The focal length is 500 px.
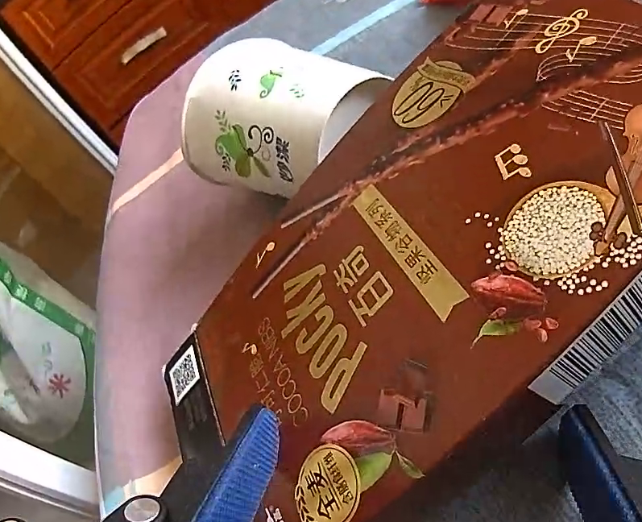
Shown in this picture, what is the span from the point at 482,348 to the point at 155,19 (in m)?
1.190

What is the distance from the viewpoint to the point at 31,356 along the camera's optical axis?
0.740 metres

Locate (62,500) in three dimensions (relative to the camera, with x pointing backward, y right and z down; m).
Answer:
(-0.366, -0.245, 0.206)

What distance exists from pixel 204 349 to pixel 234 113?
0.089 meters

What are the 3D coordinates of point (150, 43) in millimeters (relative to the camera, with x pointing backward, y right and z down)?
(-1061, -427, -515)

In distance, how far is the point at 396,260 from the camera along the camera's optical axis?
117 mm

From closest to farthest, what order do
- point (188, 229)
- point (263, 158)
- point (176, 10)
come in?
1. point (263, 158)
2. point (188, 229)
3. point (176, 10)

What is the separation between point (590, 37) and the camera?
0.101 meters

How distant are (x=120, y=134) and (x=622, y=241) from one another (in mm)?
1264

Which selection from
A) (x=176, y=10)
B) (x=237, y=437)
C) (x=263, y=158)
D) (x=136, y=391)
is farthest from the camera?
(x=176, y=10)

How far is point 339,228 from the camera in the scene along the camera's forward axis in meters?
0.138

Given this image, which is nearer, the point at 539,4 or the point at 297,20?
the point at 539,4

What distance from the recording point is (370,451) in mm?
101

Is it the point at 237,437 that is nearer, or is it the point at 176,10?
the point at 237,437

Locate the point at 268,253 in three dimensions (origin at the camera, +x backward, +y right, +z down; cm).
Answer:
(-16.0, -1.7, -0.3)

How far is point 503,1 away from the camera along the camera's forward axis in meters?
0.129

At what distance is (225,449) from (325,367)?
3.5cm

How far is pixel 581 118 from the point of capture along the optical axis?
0.094 metres

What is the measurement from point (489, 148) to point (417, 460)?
0.072 metres

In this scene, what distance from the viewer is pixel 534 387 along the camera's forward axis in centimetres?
8.4

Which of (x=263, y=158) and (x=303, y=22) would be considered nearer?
(x=263, y=158)

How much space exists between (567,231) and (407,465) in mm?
57

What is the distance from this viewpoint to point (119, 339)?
0.778 ft
